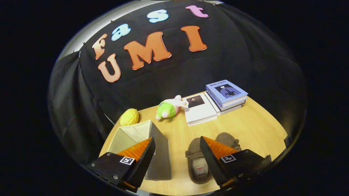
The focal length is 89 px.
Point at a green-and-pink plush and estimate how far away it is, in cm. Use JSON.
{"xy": [168, 108], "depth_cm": 48.7}
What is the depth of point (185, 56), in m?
0.641
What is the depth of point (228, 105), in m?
0.375
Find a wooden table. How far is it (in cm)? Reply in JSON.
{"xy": [245, 128], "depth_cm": 28.8}
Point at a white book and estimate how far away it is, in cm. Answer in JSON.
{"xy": [198, 108], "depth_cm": 48.6}
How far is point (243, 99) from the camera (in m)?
0.360
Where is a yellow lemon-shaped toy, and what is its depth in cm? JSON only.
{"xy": [129, 117], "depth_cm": 57.8}
